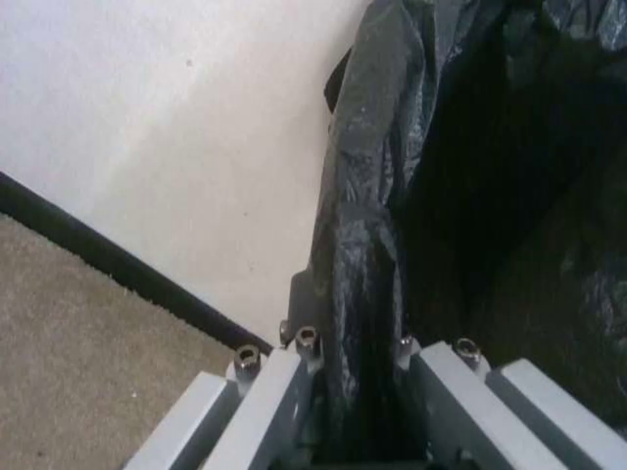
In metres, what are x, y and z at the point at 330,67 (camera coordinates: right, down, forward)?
(0.018, -0.131, 0.324)

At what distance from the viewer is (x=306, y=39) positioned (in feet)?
1.012

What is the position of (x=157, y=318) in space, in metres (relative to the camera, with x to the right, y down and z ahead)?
(-0.264, 0.103, 0.537)

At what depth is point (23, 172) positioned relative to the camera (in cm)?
41.8

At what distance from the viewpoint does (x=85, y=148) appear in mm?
393

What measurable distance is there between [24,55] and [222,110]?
205 millimetres

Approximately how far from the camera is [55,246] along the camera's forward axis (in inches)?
18.67

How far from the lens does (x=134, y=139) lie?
38.3cm

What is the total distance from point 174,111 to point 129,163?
96 mm

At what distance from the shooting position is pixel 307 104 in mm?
349

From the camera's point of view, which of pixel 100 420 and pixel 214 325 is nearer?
pixel 100 420

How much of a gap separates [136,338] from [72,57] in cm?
31.6

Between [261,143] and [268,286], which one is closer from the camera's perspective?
[261,143]

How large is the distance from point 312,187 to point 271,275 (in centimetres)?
15.3

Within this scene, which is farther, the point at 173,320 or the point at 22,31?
the point at 173,320

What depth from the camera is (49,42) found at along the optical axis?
32.1 cm

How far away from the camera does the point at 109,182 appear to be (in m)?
0.422

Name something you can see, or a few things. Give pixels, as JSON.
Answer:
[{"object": "bag", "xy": [365, 262]}]
